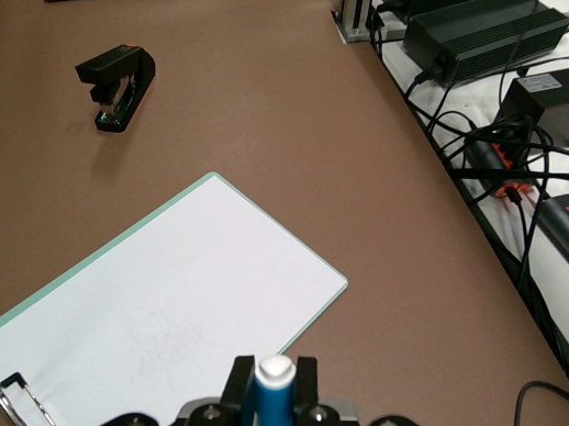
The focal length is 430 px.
Operator: If I'm looking through this camera, how far away is the surface at (7, 113)? Use a full sentence.
Robot: In this image, the depth of the surface at (7, 113) is roughly 23.3 inches.
Operator: If I'm looking through this camera, how far away is the surface at (235, 265)? Use a full sentence.
Robot: In this image, the depth of the surface at (235, 265) is roughly 18.0 inches.
Operator: If I'm looking through this camera, how far away is the surface at (80, 200)? Use a full sentence.
Robot: In this image, the depth of the surface at (80, 200) is roughly 20.0 inches.
Operator: If I'm looking through this camera, how far away is the surface at (478, 198)? Use a full sentence.
Robot: In this image, the depth of the surface at (478, 198) is roughly 20.4 inches.
Operator: If I'm looking through this camera, how far away is the surface at (505, 271)? Use a full sentence.
Robot: In this image, the depth of the surface at (505, 271) is roughly 18.5 inches.
Operator: If I'm looking through this camera, how far away is the surface at (341, 170)? Use a full sentence.
Robot: In this image, the depth of the surface at (341, 170) is roughly 21.3 inches.
